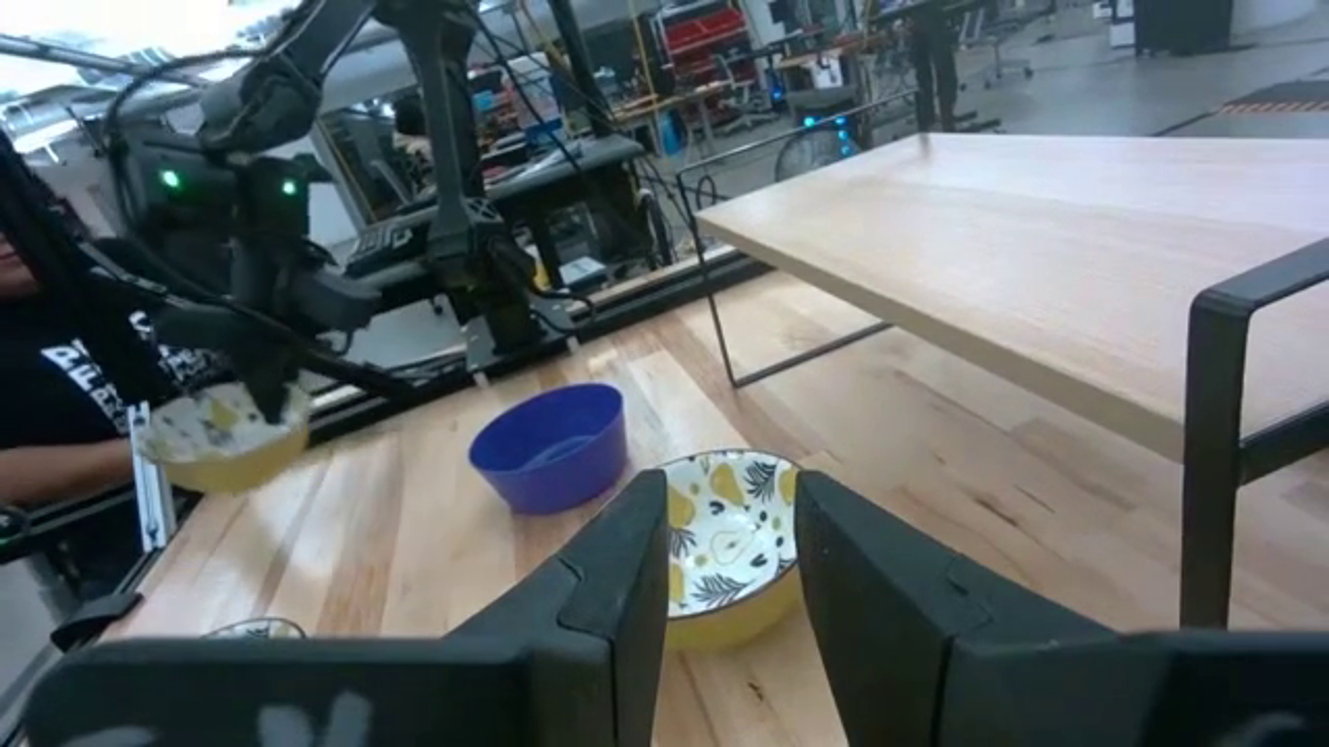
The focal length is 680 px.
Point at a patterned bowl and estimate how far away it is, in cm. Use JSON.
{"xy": [713, 499], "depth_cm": 37.1}
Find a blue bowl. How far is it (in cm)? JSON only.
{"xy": [561, 463], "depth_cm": 44.6}
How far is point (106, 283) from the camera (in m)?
0.626
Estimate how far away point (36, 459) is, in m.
0.713
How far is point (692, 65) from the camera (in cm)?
369.2
